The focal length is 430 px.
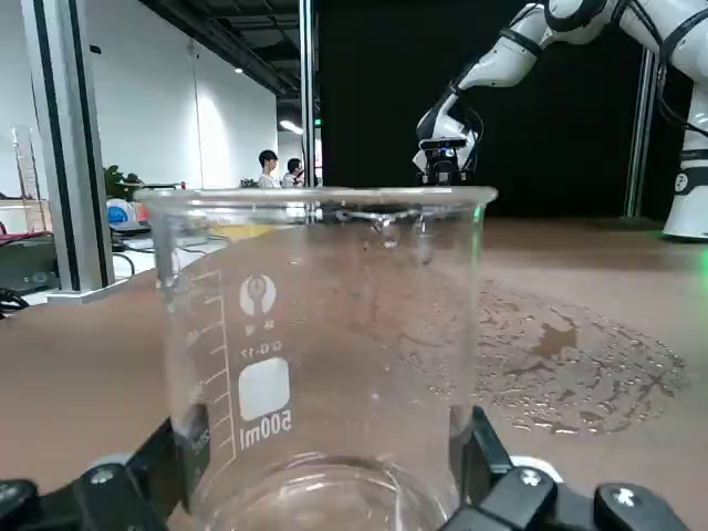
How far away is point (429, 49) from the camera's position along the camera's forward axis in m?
1.497

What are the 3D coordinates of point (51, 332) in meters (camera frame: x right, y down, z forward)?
(-0.259, 0.052, 0.362)

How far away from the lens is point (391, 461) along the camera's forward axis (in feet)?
0.410

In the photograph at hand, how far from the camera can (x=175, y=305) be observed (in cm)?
10.7

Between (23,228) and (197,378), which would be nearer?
(197,378)

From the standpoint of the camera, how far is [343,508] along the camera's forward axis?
0.127m

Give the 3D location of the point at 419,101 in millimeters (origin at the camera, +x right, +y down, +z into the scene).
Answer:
(230, -614, 1542)

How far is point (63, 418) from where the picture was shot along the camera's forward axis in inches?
9.03

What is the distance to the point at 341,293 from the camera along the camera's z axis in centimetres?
10.9

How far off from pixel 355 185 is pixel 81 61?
1.260m

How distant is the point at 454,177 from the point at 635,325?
69.3 cm

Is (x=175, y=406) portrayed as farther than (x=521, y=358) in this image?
No

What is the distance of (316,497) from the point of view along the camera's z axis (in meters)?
0.126

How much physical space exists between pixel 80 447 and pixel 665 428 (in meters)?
0.291

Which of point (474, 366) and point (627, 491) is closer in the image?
point (627, 491)

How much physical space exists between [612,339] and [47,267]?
62.7 centimetres

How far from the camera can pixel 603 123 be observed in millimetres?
1489

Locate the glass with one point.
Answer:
(321,366)
